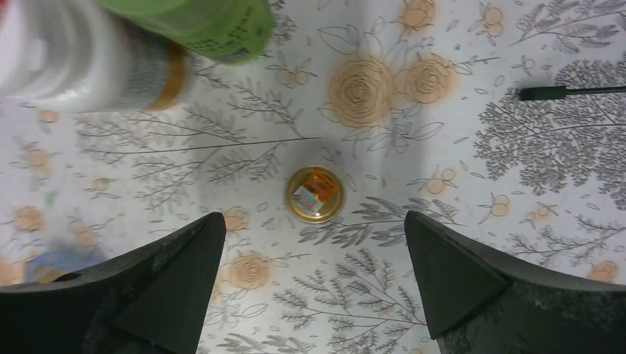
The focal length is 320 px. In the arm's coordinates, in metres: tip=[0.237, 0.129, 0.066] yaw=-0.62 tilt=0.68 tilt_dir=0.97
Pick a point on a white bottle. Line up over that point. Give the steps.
White bottle: pixel (86, 64)
Spot straight below the gripper: (316, 196)
Error right in the picture: about -0.076 m
Error up in the picture: about 0.066 m
Picture right, in the arm's axes = (cos(yaw), sin(yaw)) = (cos(-0.62), sin(-0.62)) = (0.814, -0.581)
Picture up, in the arm's axes = (-sin(yaw), cos(yaw)) = (0.581, 0.814)
Move = error right * picture right + error up * picture up = -0.076 * (0.814, -0.581) + 0.066 * (0.581, 0.814) = (-0.024, 0.098) m
Goal = tip + move = (0.237, 0.129) + (-0.024, 0.098) = (0.213, 0.227) m
Length of the move = sqrt((-0.024)^2 + 0.098^2) = 0.101 m
Lined up before moving (within 0.02 m)? 0.101 >= 0.02, so no
